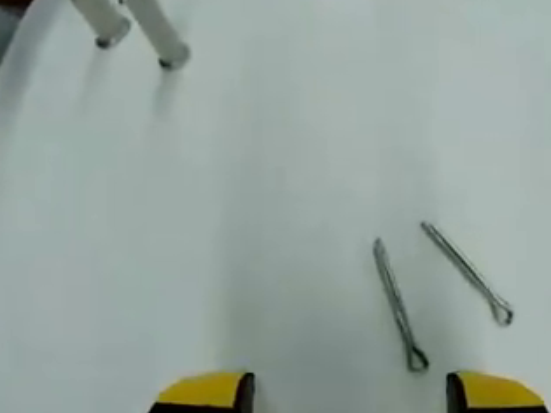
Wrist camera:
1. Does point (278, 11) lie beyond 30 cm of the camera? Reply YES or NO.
NO
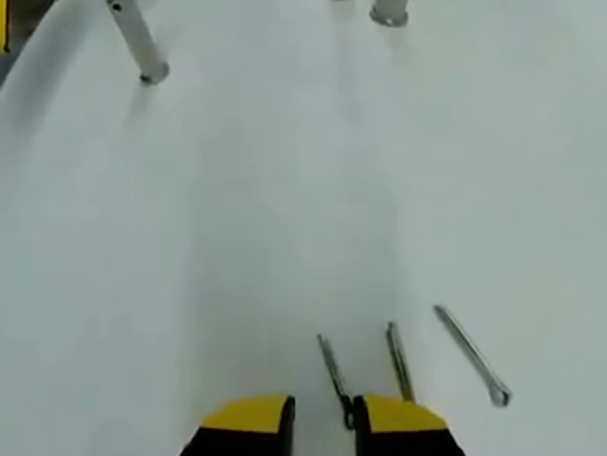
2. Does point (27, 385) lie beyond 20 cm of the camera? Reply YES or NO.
NO
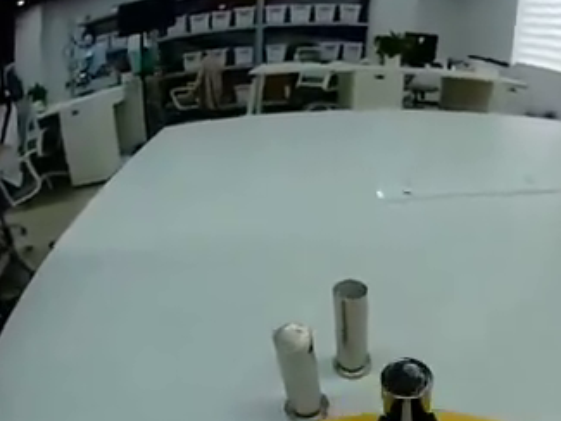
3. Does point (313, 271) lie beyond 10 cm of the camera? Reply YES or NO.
YES
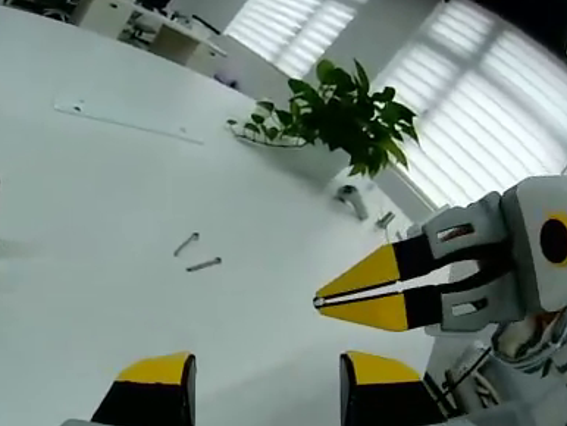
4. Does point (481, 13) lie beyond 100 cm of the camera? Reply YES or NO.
YES
